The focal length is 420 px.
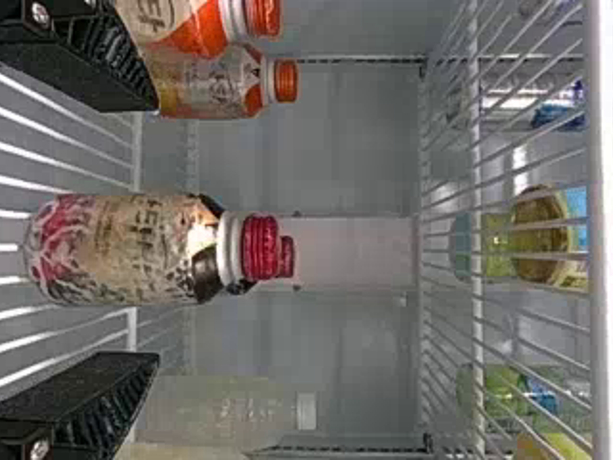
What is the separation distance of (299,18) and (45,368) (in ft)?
1.225

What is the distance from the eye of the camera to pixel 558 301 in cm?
51.8

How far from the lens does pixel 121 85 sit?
156 mm

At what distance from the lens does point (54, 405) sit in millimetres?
118

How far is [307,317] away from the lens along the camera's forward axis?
1.721 ft

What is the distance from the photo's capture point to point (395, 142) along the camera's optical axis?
1.712 ft

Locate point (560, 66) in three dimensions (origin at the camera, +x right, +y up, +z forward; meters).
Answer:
(0.305, 0.197, 0.490)

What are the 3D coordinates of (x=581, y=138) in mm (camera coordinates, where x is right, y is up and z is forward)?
(346, 115, 514)

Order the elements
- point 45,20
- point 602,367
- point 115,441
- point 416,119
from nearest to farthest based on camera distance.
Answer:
point 45,20, point 115,441, point 602,367, point 416,119

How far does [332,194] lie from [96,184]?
279mm

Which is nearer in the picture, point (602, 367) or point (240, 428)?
point (602, 367)

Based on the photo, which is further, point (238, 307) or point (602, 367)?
point (238, 307)

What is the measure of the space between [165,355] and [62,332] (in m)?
0.233

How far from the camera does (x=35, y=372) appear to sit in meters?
0.246

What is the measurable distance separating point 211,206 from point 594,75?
0.193m

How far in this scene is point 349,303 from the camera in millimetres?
522

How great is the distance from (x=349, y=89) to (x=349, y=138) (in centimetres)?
6.3

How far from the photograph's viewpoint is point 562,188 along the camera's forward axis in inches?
8.04

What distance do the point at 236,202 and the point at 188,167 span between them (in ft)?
0.237

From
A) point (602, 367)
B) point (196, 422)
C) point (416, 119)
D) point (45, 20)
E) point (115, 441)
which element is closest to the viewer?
point (45, 20)

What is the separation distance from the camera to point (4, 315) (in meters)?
0.205

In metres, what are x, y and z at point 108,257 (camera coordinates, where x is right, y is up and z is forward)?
(-0.102, -0.014, 0.215)

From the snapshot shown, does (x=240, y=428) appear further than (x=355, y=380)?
No
